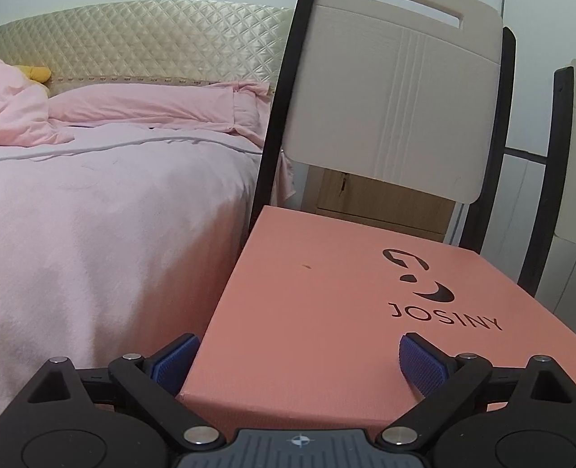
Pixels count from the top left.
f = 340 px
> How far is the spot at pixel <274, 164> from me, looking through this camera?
Around 44.2 cm.
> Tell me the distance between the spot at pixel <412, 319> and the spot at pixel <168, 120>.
Approximately 77.5 cm.
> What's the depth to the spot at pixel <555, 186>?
It's 41.8 cm away.
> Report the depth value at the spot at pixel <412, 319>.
Approximately 17.8 cm.
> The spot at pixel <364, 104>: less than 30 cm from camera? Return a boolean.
False
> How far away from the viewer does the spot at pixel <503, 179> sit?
It's roughly 109.2 cm from the lens.
